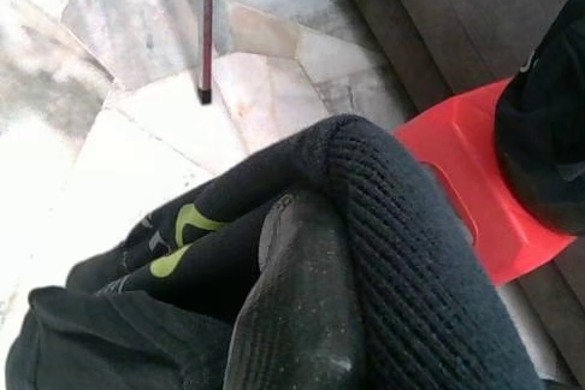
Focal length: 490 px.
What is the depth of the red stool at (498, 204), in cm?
71.6
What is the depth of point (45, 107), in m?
0.835
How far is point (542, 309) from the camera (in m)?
1.113
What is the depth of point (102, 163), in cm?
84.7
